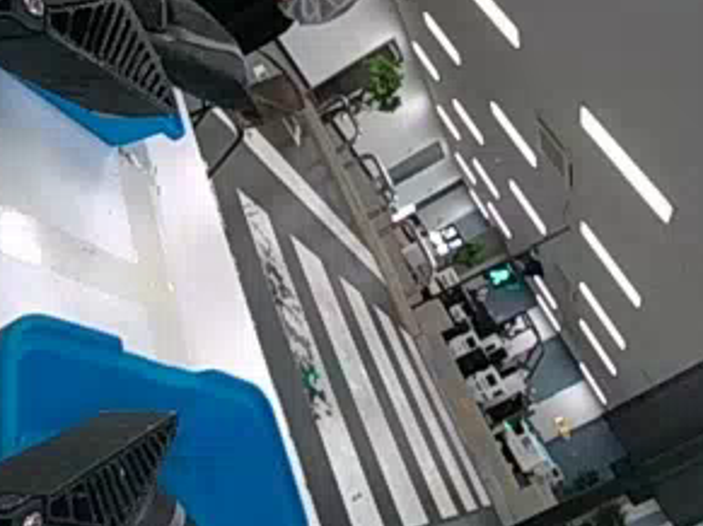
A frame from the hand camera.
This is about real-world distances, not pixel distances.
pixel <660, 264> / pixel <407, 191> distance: 3.47 metres
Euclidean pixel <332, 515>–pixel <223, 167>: 2.31 metres
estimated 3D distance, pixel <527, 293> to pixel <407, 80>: 3.65 metres
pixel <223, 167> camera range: 3.59 metres
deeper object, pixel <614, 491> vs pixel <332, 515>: Pixel <332, 515>
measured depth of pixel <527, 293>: 7.99 metres
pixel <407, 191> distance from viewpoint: 7.33 metres
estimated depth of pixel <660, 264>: 4.76 metres
